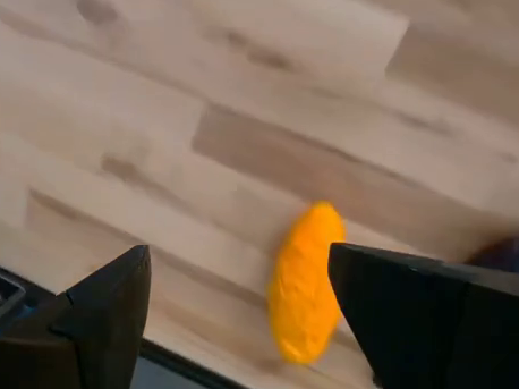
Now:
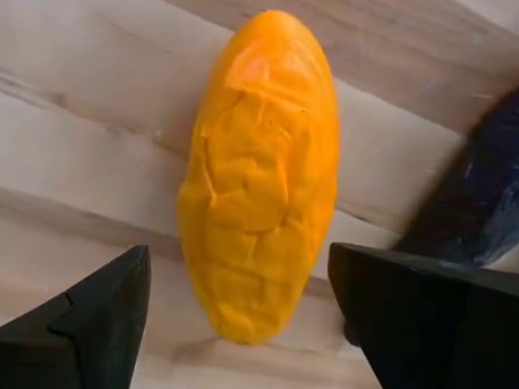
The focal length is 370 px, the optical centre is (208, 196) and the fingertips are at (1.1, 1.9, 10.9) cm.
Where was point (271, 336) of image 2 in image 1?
[309, 362]
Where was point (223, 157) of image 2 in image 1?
[285, 274]
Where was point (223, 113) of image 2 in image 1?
[288, 257]
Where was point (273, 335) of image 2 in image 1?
[310, 362]
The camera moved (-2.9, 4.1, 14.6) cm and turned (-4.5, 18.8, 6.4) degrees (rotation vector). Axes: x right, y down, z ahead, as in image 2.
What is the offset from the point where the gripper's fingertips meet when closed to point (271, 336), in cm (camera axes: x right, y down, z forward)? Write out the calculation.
Same point in image 1: (309, 362)
Lens distortion: small
With the camera's turn undone = (309, 362) rotated by (4.5, -18.8, -6.4) degrees = (199, 318)
Parallax in x = 199 − 271 = -72 px
Pixels from centre = 199 − 208 = -9 px
Depth = (focal length × move right − pixels from centre × move ahead) ÷ parallax = (370 × (-2.9) − (-9) × 14.6) ÷ (-72) = (-1073 − (-131.4)) ÷ (-72) = -941.6 ÷ (-72) = 13.1 cm
Right of the camera = (x − centre x) × depth ÷ focal length = (271 − 208) × 13.1 ÷ 370 = 2.2 cm
Down from the camera = (y − centre y) × depth ÷ focal length = (336 − 196) × 13.1 ÷ 370 = 5.0 cm
From the fingertips = (right, down, depth) − fingertips = (2.2, 5.0, 13.1) − (1.1, 1.9, 10.9) = (1.1, 3.1, 2.2) cm
Would the fingertips close on that exact spot? no
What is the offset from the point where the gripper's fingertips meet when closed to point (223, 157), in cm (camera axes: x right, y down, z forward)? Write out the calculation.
Same point in image 1: (285, 274)
Lens distortion: small
With the camera's turn undone = (285, 274) rotated by (4.5, -18.8, -6.4) degrees = (169, 241)
Parallax in y = 241 − 157 = 84 px
Pixels from centre = 241 − 196 = 45 px
Depth = (focal length × move down − pixels from centre × move ahead) ÷ parallax = (370 × 4.1 − 45 × 14.6) ÷ 84 = (1517 − 657) ÷ 84 = 860 ÷ 84 = 10.2 cm
Right of the camera = (x − centre x) × depth ÷ focal length = (223 − 208) × 10.2 ÷ 370 = 0.4 cm
Down from the camera = (y − centre y) × depth ÷ focal length = (157 − 196) × 10.2 ÷ 370 = -1.1 cm
From the fingertips = (right, down, depth) − fingertips = (0.4, -1.1, 10.2) − (1.1, 1.9, 10.9) = (-0.7, -3.0, -0.7) cm
Would the fingertips close on that exact spot? no
